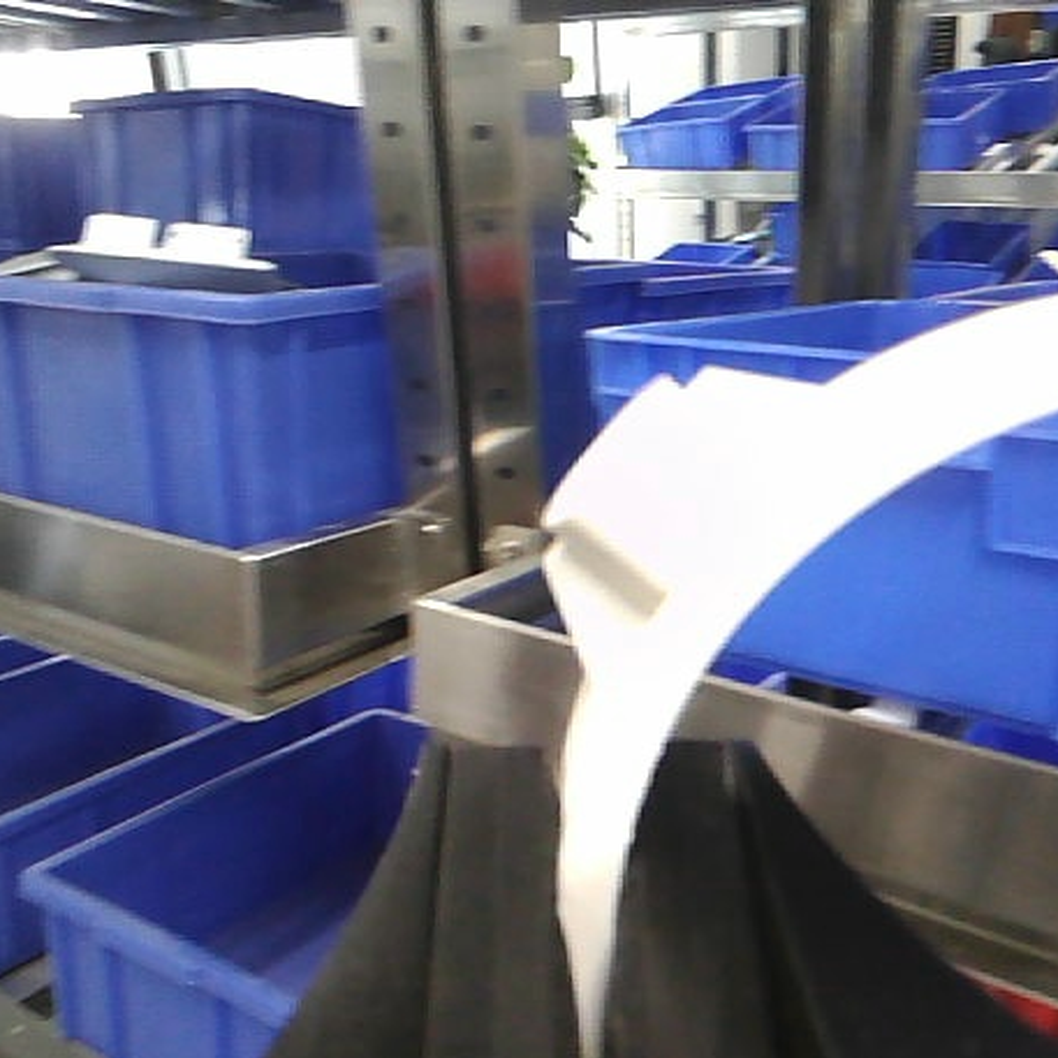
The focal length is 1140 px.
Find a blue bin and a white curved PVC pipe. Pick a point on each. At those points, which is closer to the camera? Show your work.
Blue bin: at (223, 417), depth ≈ 67.7 cm
White curved PVC pipe: at (721, 475), depth ≈ 10.2 cm
Comparison: 10.2 < 67.7
Closer to the camera: white curved PVC pipe
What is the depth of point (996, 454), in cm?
48.8
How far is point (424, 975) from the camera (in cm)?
8.0
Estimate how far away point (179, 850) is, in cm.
118.5
